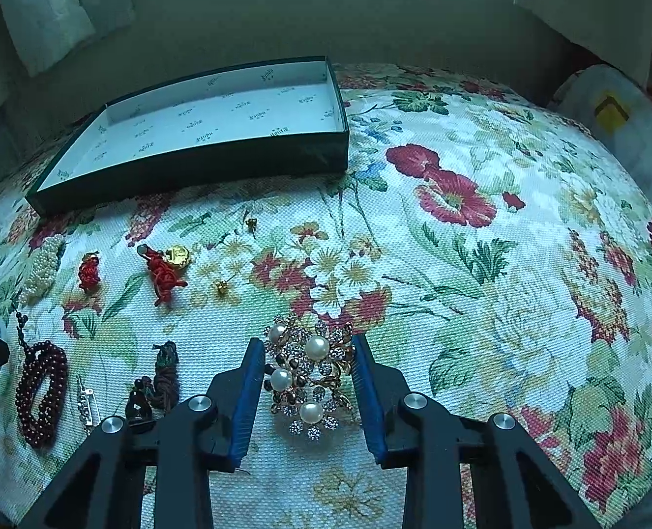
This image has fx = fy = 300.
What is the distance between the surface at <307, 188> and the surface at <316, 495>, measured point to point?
0.189m
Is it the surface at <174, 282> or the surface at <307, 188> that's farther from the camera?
the surface at <307, 188>
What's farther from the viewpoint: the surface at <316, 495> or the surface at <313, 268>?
the surface at <313, 268>
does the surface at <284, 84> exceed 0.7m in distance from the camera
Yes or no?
no
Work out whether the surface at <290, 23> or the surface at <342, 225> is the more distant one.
the surface at <290, 23>
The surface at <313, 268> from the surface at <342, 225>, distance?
0.037m
